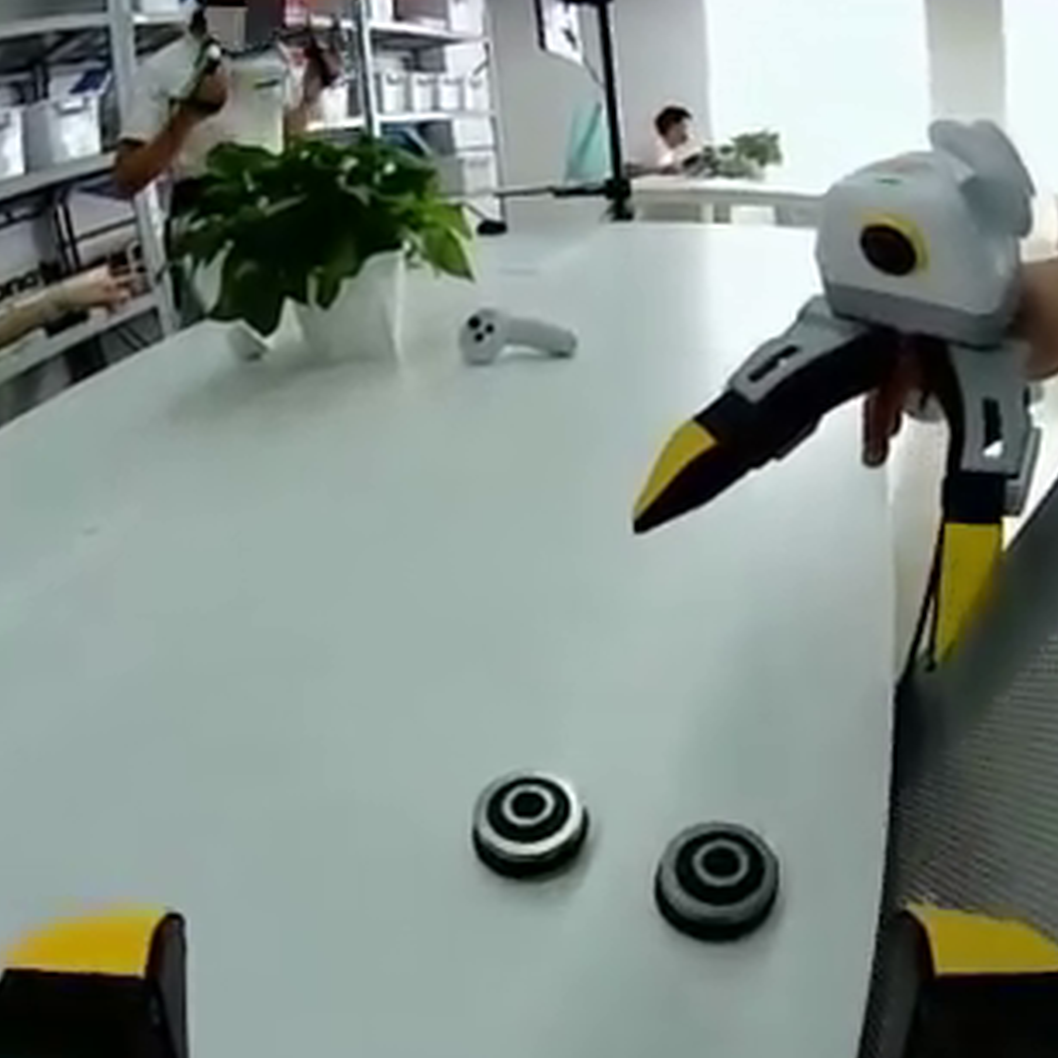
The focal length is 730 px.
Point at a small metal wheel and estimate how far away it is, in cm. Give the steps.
Location: (529, 818)
Opposite edges: (473, 825), (587, 825)
Size in pixels = 587 - 473 = 114 px
True size ≈ 4.2 cm
Depth = focal length × true size / size in pixels = 730 × 4.2 / 114 = 26.9 cm
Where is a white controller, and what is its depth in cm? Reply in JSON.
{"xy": [491, 329], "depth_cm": 75.7}
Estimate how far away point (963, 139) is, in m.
0.200
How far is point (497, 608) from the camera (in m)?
0.400
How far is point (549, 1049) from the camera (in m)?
0.203
